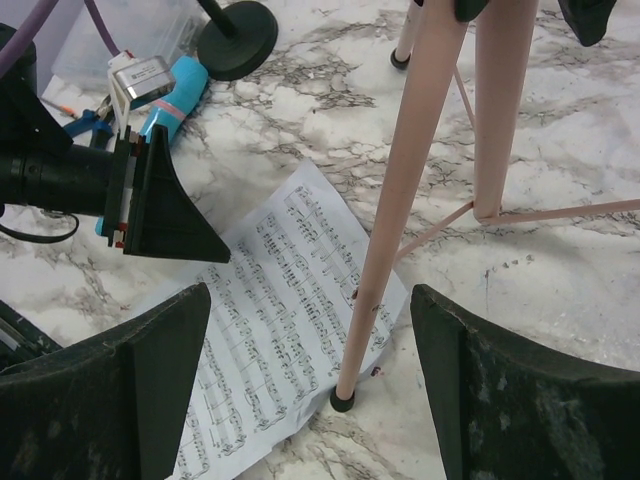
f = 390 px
The range from the camera to the spot at pixel 284,369 is 14 inches.
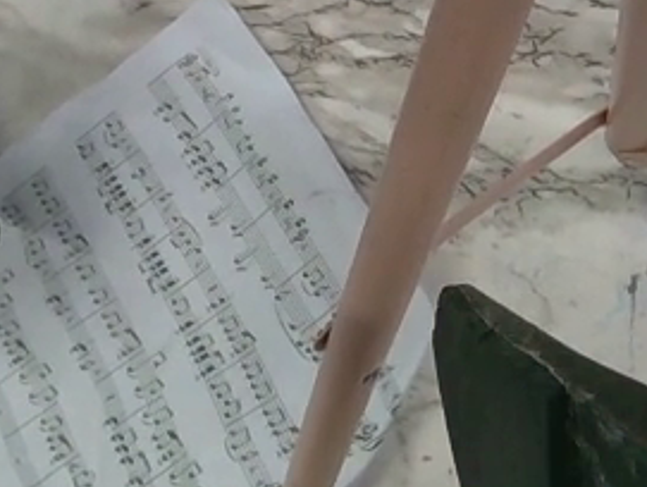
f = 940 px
The range from the camera to the spot at pixel 450,37 is 5 inches.
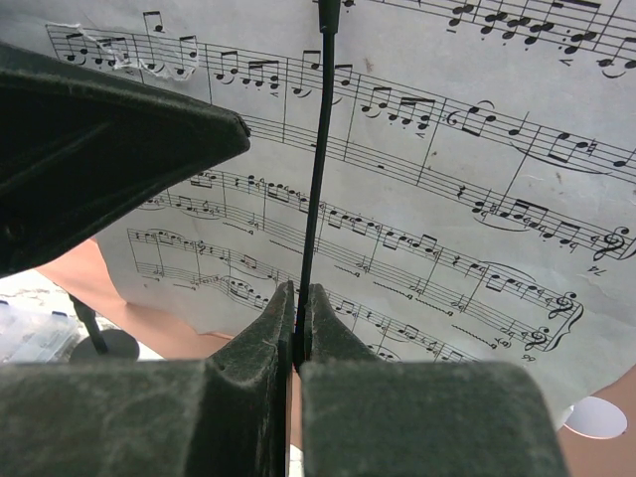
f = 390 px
The range from the camera to the spot at pixel 538,108 is 5 inches.
